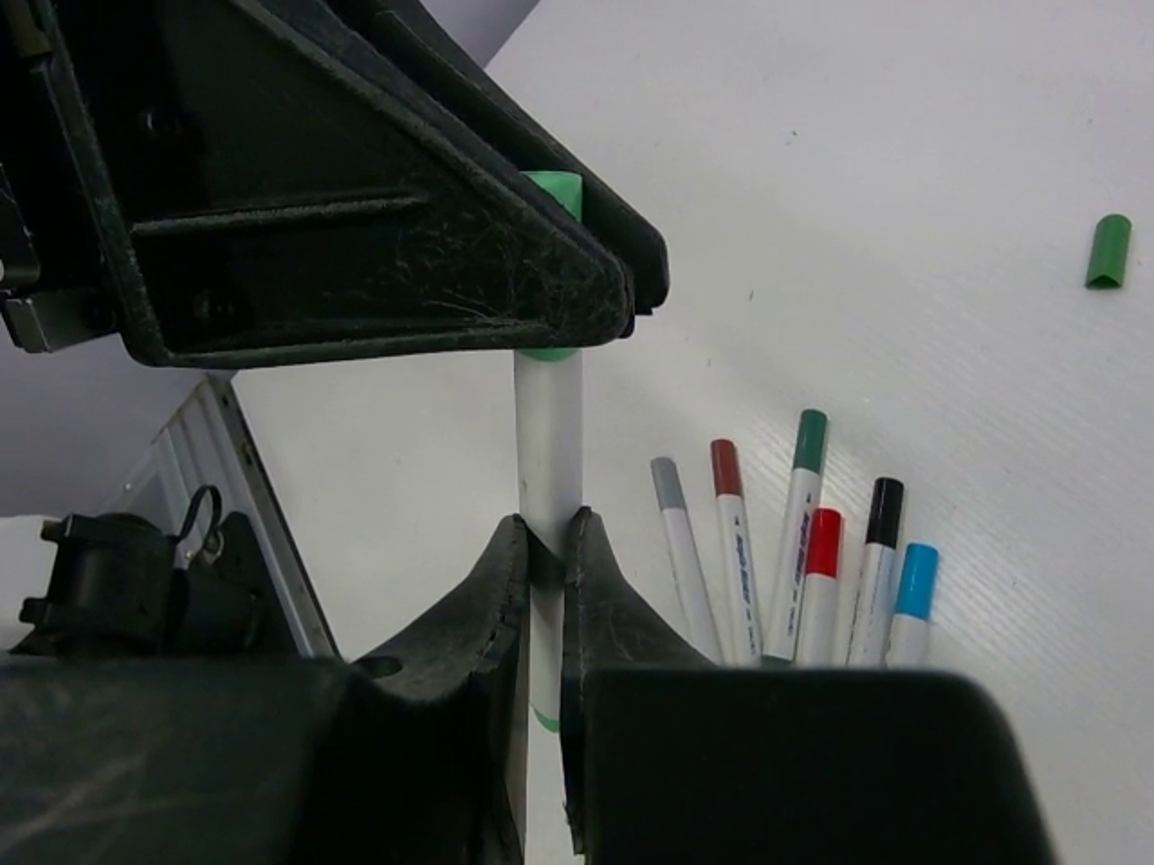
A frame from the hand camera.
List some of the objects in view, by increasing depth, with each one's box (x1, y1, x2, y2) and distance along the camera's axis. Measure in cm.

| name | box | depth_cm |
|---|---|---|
| green marker cap | [521, 171, 582, 362] | 11.5 |
| blue marker | [885, 542, 939, 667] | 27.9 |
| green marker cap | [1085, 214, 1132, 288] | 28.7 |
| red marker | [795, 508, 842, 667] | 30.3 |
| green marker cap | [793, 409, 828, 474] | 33.0 |
| red marker | [710, 440, 763, 667] | 33.2 |
| gray marker | [651, 458, 723, 663] | 35.0 |

